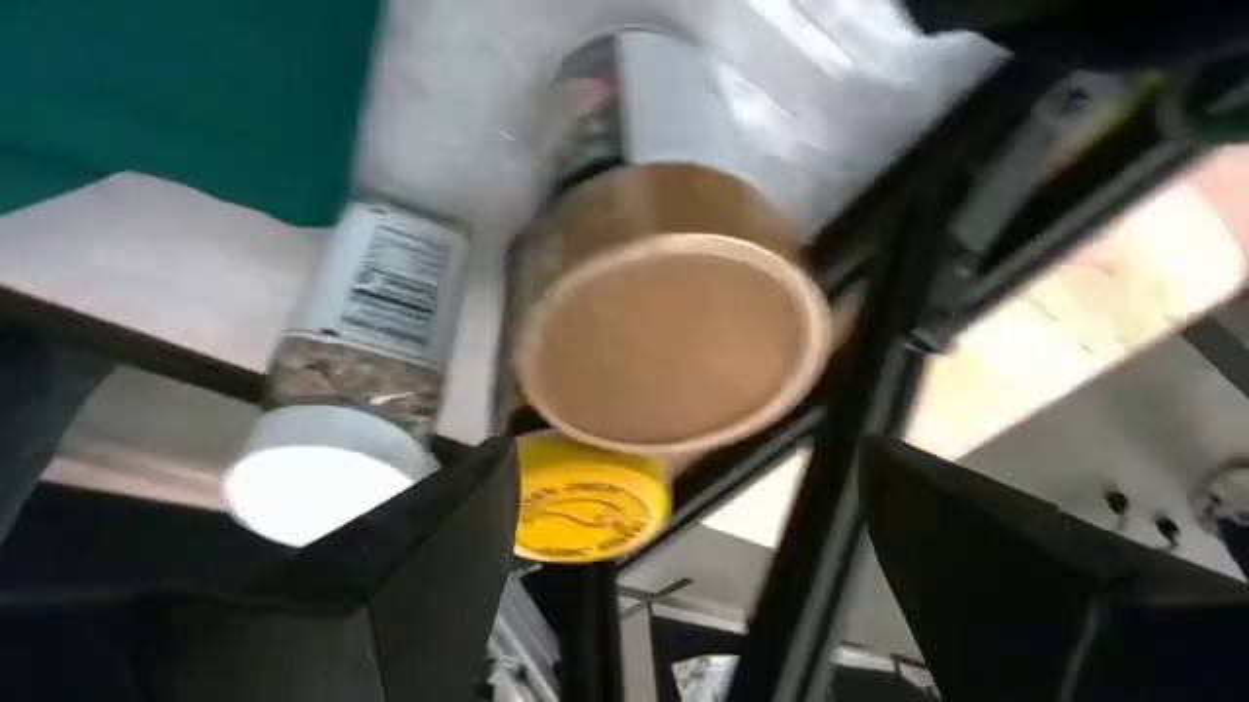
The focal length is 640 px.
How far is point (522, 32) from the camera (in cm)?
18.2
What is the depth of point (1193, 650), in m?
0.05
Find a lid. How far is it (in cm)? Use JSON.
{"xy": [332, 459], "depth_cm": 14.8}
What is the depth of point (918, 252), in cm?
20.2
